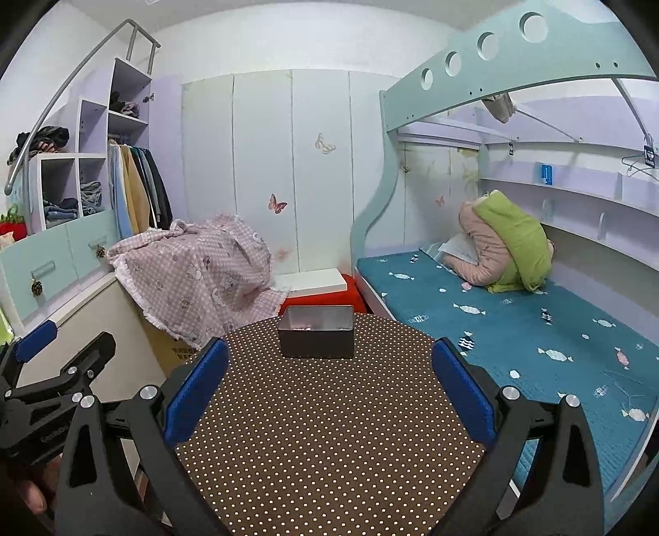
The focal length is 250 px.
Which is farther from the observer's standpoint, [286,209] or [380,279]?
[286,209]

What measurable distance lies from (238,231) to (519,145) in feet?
6.663

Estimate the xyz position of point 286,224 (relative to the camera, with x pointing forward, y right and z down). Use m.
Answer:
(1.692, -0.291, -0.295)

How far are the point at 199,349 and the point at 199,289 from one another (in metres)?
0.314

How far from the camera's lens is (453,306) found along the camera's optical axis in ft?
3.729

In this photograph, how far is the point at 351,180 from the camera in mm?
1663

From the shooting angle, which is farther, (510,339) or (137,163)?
(137,163)

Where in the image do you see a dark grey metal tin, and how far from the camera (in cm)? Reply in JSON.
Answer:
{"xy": [316, 336], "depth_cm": 45.3}

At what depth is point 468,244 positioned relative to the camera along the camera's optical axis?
1.413 meters

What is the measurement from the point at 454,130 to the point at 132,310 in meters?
2.388

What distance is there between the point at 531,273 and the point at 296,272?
1538 mm

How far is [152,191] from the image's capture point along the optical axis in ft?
3.888

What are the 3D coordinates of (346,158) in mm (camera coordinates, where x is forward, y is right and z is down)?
(1605, 113, -745)

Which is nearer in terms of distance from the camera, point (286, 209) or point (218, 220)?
point (218, 220)

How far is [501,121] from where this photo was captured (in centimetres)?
71.1

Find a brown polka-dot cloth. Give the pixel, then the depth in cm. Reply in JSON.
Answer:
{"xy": [330, 412], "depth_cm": 34.5}

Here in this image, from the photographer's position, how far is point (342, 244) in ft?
5.920

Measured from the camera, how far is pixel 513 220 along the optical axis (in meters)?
1.160

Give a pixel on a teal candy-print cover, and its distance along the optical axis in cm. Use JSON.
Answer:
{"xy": [515, 330], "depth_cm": 86.8}

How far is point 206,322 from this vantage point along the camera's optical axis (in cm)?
95.7
